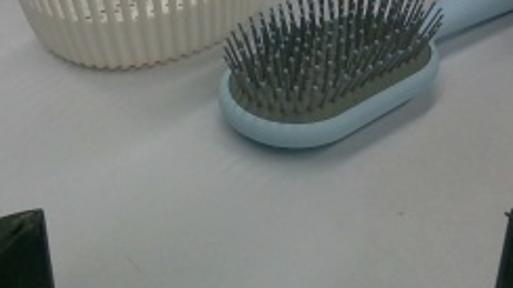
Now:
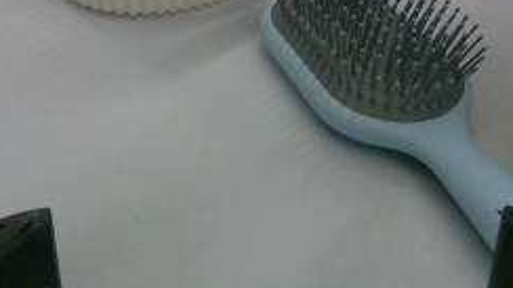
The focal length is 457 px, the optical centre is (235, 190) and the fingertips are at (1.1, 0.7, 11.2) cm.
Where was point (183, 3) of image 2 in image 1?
[174, 51]
